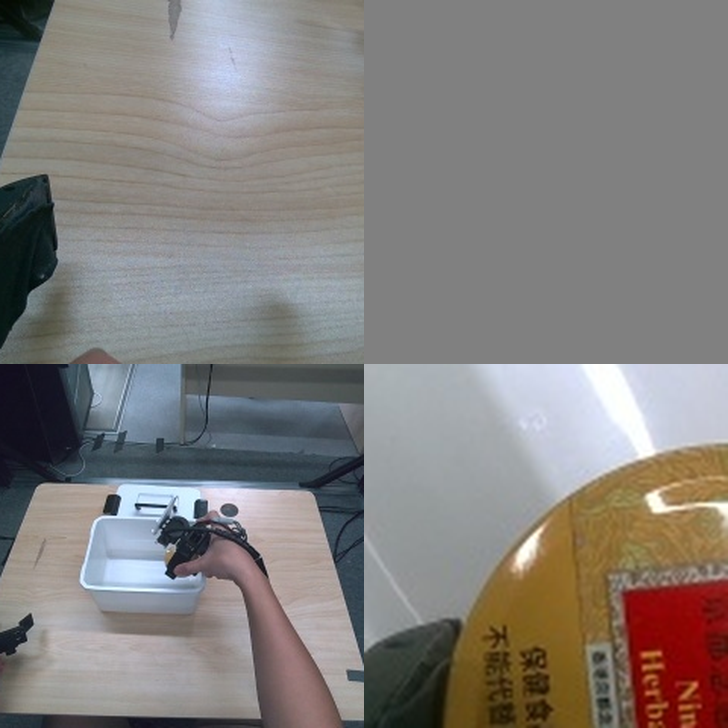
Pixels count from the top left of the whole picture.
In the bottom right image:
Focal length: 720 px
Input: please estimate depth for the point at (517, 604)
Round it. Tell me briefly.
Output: Roughly 8 centimetres.
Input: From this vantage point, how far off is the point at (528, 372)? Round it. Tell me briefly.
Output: Its depth is about 20 centimetres.
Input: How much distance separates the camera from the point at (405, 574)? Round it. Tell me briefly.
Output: The depth is 20 centimetres.
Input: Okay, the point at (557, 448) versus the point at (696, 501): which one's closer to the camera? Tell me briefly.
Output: The point at (696, 501).
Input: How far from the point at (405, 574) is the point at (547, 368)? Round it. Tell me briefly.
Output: It comes to 7 centimetres.
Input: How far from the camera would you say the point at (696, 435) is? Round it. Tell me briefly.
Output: About 20 centimetres from the camera.
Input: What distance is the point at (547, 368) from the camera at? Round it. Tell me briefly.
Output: Roughly 20 centimetres.
